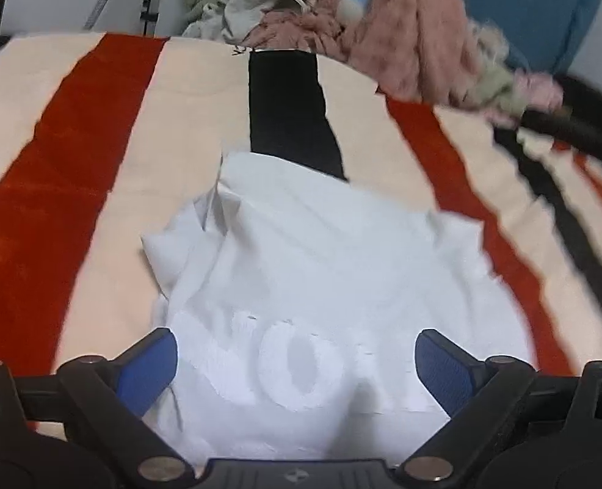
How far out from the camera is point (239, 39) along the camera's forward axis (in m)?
1.131

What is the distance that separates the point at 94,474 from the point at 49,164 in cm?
34.5

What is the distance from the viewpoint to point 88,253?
0.924ft

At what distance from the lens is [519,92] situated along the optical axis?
1.318 metres

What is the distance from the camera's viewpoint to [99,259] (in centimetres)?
28.0

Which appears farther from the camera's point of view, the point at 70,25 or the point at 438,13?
the point at 70,25

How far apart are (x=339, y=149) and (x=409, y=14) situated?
30.01 inches

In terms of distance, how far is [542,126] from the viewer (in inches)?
45.88

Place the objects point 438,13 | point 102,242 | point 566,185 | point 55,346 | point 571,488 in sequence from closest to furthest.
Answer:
point 571,488
point 55,346
point 102,242
point 566,185
point 438,13

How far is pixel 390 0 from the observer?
102.1cm

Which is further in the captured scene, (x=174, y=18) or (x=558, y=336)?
(x=174, y=18)

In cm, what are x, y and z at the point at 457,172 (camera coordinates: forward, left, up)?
(57.3, -20.5, 9.3)

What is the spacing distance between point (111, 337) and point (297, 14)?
43.16 inches

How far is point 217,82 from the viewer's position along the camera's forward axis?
511mm

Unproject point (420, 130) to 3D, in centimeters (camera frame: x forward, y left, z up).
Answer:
(62.7, -17.1, 16.2)

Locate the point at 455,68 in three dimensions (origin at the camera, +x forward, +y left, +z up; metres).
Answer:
(1.153, -0.428, 0.483)

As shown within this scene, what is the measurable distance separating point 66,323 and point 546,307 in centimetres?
42.8

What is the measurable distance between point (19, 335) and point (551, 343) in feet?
1.407

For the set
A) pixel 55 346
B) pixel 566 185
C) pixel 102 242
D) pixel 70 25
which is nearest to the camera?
pixel 55 346

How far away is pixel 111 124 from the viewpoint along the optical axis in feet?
1.313

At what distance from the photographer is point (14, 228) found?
27.7cm

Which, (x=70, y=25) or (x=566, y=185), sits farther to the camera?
(x=70, y=25)

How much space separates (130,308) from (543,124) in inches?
49.80
